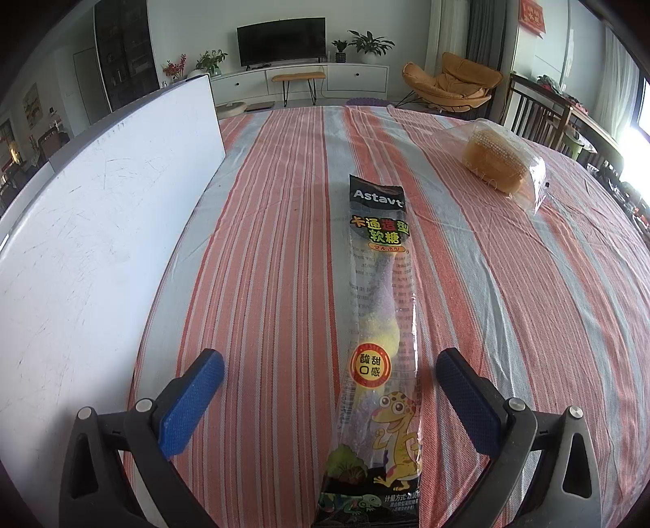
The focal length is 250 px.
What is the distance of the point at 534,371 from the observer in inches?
4.04

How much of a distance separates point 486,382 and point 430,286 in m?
0.074

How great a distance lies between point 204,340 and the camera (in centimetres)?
12.0

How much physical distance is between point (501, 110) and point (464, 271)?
2520 millimetres

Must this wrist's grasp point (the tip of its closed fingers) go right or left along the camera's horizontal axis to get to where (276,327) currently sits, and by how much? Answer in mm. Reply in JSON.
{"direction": "left", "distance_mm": 27}

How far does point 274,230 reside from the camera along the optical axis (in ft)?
0.549

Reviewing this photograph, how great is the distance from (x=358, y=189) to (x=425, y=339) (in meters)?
0.108

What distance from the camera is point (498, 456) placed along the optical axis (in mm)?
40

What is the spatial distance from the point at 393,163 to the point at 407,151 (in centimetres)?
3.9

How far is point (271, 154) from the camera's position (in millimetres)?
238

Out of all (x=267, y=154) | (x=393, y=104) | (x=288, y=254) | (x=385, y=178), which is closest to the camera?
(x=288, y=254)

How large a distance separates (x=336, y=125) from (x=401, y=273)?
256 millimetres

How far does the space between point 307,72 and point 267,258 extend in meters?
2.576

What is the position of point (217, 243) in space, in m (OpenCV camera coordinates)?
(-0.078, -0.025, 0.162)

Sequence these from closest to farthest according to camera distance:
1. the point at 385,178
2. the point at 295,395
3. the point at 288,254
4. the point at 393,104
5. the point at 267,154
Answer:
1. the point at 295,395
2. the point at 288,254
3. the point at 385,178
4. the point at 267,154
5. the point at 393,104

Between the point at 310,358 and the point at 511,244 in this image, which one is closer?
the point at 310,358

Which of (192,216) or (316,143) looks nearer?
(192,216)

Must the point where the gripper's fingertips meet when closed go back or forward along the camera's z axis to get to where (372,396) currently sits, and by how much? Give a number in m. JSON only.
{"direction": "back", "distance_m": 0.039}

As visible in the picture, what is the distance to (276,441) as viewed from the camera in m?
0.092

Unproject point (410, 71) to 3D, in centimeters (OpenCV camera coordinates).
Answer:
(62.3, -157.9, 133.9)

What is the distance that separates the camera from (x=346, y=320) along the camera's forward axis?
0.128 m

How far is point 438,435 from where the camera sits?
0.091m

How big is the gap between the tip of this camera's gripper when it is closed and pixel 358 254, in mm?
53

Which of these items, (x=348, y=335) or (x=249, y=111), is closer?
(x=348, y=335)

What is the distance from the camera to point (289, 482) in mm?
81

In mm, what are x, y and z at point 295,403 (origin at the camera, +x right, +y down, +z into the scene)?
(-15, 57, 103)

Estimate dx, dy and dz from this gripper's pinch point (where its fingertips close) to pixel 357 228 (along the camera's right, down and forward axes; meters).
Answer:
(0.018, -0.066, 0.022)
